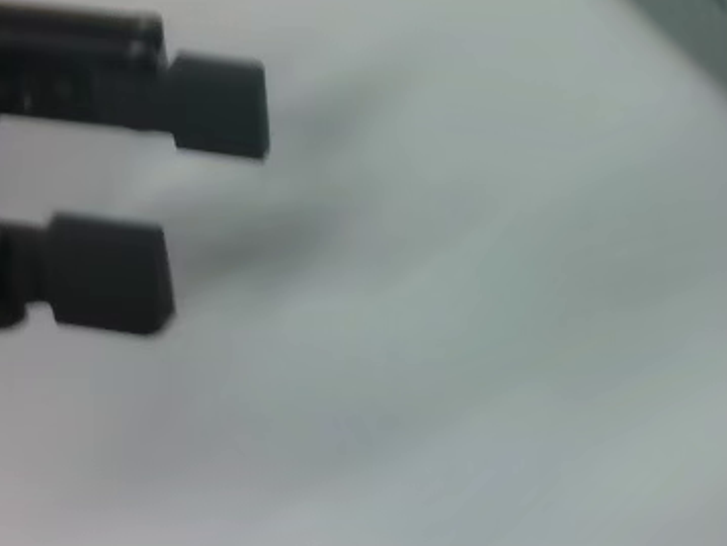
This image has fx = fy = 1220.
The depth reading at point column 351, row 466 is 257 millimetres.
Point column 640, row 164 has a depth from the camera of 274 millimetres.
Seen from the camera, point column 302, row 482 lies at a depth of 258 millimetres.
